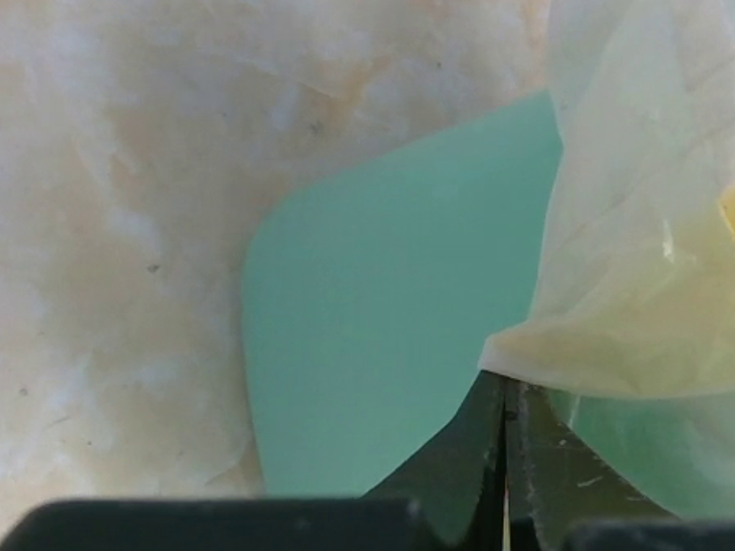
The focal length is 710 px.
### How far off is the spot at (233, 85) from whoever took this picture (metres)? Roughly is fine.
Along the camera's viewing axis, the spot at (233, 85) is 0.33 m out.

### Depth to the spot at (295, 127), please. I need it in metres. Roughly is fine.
The distance from the camera to the spot at (295, 127) is 0.34 m.

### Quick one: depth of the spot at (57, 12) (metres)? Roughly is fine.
The depth of the spot at (57, 12) is 0.29 m.

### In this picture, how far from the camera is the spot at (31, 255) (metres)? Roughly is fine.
The camera sees the spot at (31, 255) at a depth of 0.29 m.

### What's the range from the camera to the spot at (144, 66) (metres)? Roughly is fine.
The spot at (144, 66) lies at roughly 0.31 m from the camera.

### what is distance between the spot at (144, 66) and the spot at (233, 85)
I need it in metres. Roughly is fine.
The spot at (233, 85) lies at a distance from the spot at (144, 66) of about 0.04 m.

